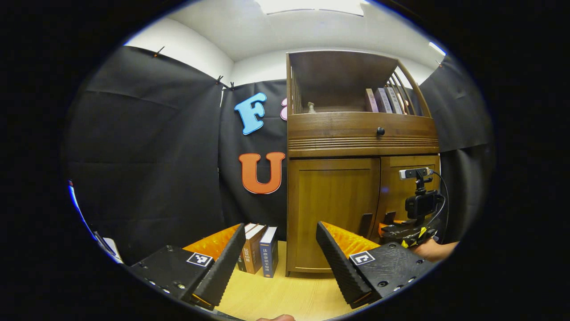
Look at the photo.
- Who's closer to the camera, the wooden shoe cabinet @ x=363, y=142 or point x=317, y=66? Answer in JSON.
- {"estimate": "wooden shoe cabinet @ x=363, y=142"}
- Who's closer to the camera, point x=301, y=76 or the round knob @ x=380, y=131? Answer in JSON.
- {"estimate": "round knob @ x=380, y=131"}
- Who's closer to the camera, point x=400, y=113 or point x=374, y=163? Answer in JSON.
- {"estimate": "point x=374, y=163"}
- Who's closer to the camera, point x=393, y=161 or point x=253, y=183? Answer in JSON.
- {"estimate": "point x=393, y=161"}
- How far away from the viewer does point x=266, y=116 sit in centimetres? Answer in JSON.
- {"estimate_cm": 92.2}
